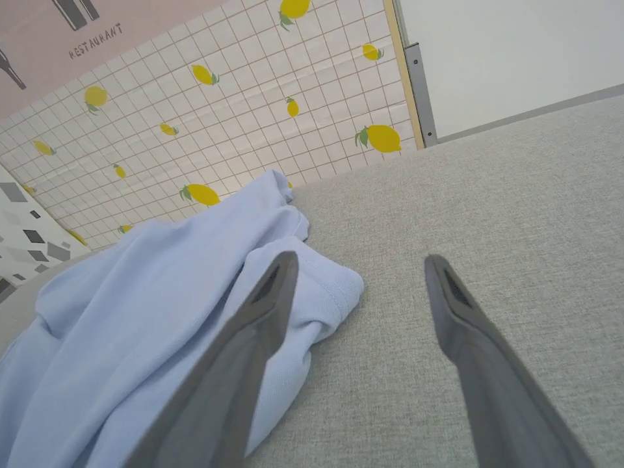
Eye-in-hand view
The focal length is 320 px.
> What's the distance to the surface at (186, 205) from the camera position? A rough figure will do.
1086 millimeters
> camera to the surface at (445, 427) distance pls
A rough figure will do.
135 millimeters
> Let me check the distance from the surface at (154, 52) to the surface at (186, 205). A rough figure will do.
447 millimeters
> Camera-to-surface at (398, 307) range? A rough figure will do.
196 millimeters
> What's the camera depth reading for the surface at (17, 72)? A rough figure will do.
889 millimeters
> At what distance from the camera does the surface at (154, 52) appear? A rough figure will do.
811 millimeters
